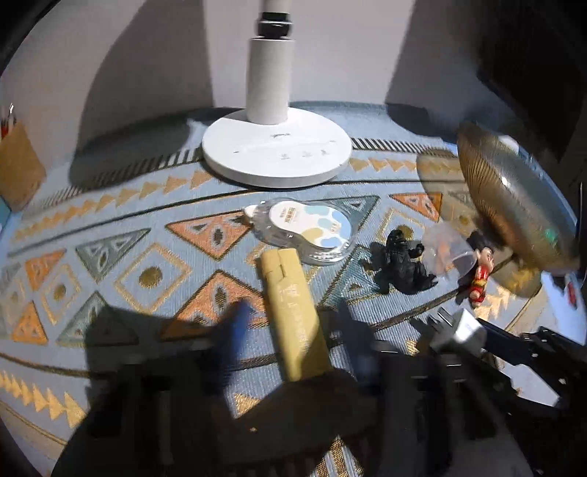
Query: Let me know the depth of pixel <360, 316>. Use centimetres. Number only.
Result: 12.9
Query: Could you tell me how far apart pixel <360, 316> and pixel <171, 254> really are, in centimetres? Number only.
Result: 13.2
Query: depth of pixel <171, 254>
Use centimetres. Number only.
Result: 14.1
Query: distance from camera to pixel <359, 120>, in centimetres? Number only.
Result: 28.9
Query: Checking: how far is pixel <298, 65> from my camera right now, in centimetres? Number only.
Result: 23.0
Query: Pixel <376, 102> and pixel <359, 120>: distance, in centimetres? Number only.
Result: 6.2
Query: So how far is pixel <301, 205> from pixel <156, 314>, in centimetres? Number only.
Result: 12.0
